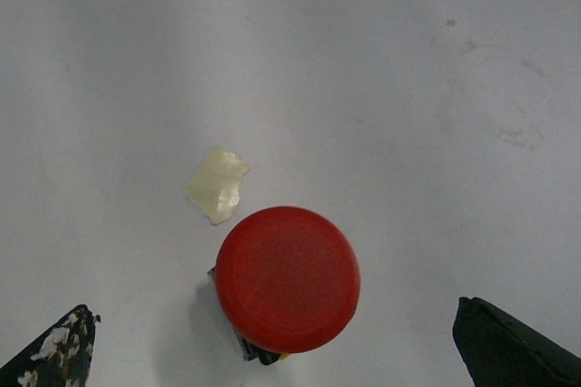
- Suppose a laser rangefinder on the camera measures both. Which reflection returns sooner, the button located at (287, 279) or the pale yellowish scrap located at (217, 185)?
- the button
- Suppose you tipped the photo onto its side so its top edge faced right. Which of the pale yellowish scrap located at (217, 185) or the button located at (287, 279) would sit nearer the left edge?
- the button
